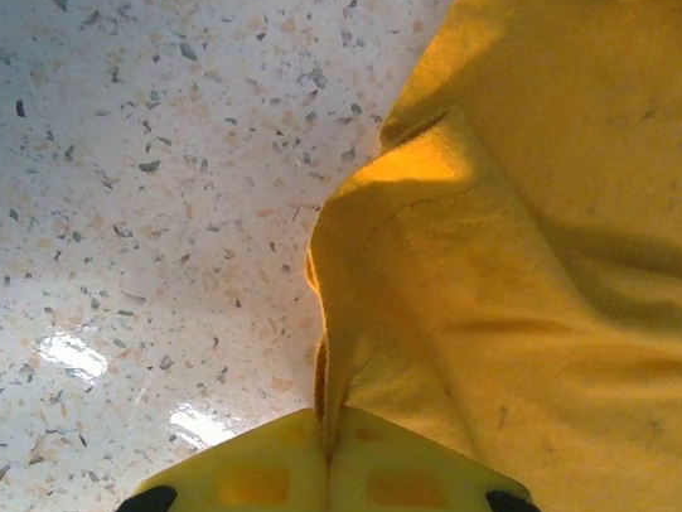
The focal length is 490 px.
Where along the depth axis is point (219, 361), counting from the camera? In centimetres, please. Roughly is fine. 12 cm
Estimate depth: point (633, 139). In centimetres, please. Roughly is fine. 12 cm
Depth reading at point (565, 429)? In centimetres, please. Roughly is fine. 13 cm
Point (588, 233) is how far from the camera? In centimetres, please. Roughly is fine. 12 cm
